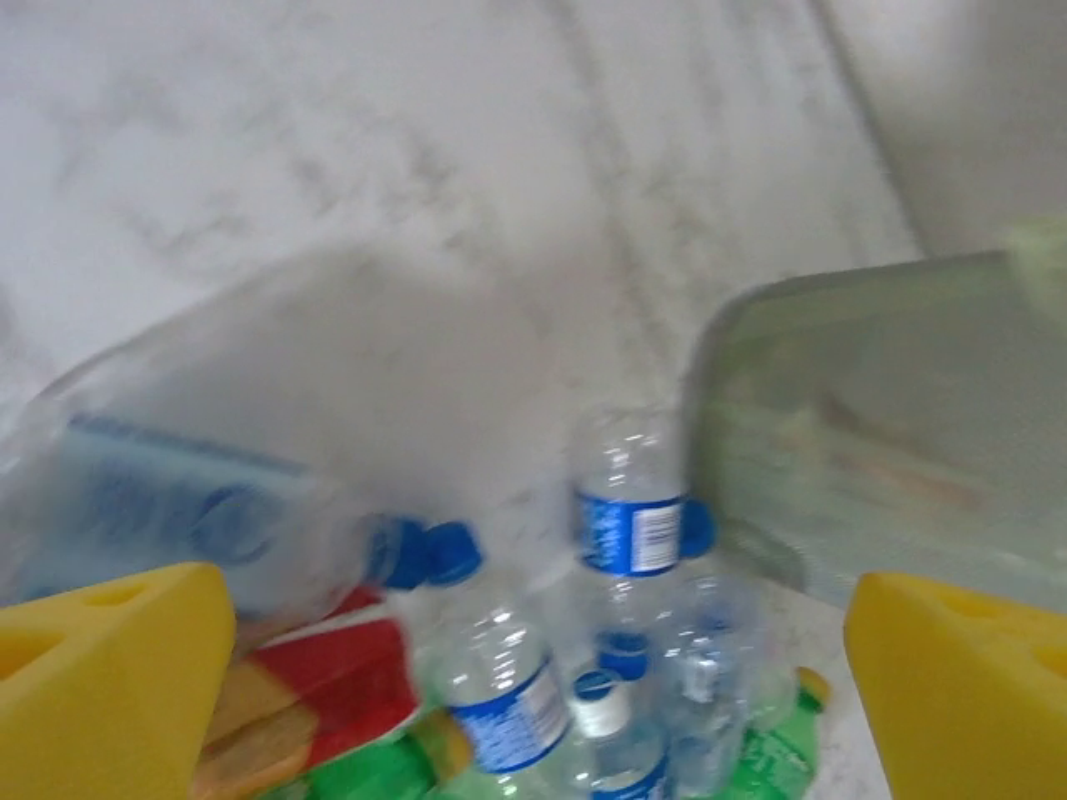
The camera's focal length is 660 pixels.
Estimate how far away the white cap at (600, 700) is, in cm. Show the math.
Real size ≈ 3.5 cm
Opposite edges: (600, 669), (600, 737)
Size in pixels = 737 − 669 = 68 px
Depth = focal length × real size ÷ size in pixels = 660 × 3.5 ÷ 68 = 34.0 cm
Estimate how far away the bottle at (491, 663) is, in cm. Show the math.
Real size ≈ 5.5 cm
Opposite edges: (433, 680), (547, 647)
Size in pixels = √((547 − 433)² + (680 − 647)²) = 119 px
Depth = focal length × real size ÷ size in pixels = 660 × 5.5 ÷ 119 = 30.5 cm
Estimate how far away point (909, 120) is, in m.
0.55
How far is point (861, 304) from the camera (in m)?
0.36
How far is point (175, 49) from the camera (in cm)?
25.0
